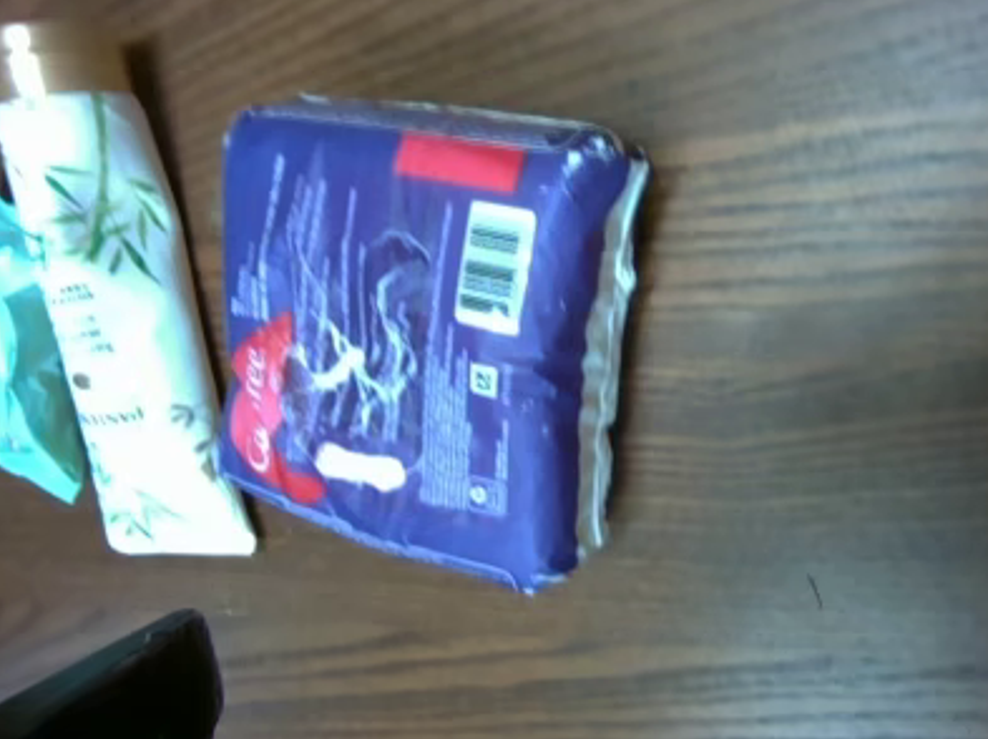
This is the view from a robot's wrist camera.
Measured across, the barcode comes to 1.9 centimetres.
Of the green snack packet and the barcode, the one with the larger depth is the green snack packet.
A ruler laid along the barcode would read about 3.3 centimetres.
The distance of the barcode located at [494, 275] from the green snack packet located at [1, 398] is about 25.7 centimetres.
